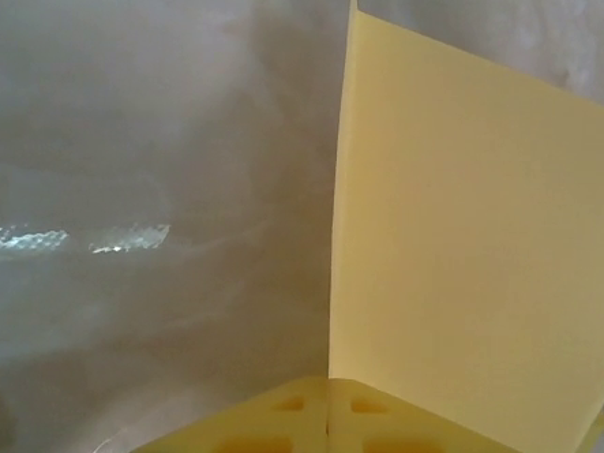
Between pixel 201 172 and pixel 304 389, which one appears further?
pixel 201 172

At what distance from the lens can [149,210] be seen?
0.335ft

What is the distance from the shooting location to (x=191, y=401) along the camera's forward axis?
109 millimetres

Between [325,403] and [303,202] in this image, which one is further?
[303,202]

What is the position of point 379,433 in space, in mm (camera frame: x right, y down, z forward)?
(10, 27, 72)

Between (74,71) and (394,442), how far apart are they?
0.08 m

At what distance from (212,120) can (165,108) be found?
1.0 cm

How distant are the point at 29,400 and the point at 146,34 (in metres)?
0.07

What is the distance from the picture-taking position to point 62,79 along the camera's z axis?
9.1 cm

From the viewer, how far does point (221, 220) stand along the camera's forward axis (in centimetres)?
11.1

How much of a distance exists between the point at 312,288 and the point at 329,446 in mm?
61

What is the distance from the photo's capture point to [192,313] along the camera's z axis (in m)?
0.11

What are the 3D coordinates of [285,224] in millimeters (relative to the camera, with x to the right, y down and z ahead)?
(-4, -1, 121)

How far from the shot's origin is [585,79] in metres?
0.21

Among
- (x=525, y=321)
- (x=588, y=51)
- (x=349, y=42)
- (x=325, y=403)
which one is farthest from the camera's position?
(x=588, y=51)

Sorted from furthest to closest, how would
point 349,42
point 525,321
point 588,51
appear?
point 588,51 → point 349,42 → point 525,321

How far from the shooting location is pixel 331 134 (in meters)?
0.13

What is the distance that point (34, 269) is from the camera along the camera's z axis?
90 mm

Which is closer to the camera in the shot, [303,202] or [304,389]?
[304,389]

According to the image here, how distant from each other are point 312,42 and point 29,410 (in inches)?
3.66

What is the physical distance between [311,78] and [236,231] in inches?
1.58

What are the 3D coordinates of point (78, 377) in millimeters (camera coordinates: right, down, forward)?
(-39, 26, 96)

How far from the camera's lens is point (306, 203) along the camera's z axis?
125 mm
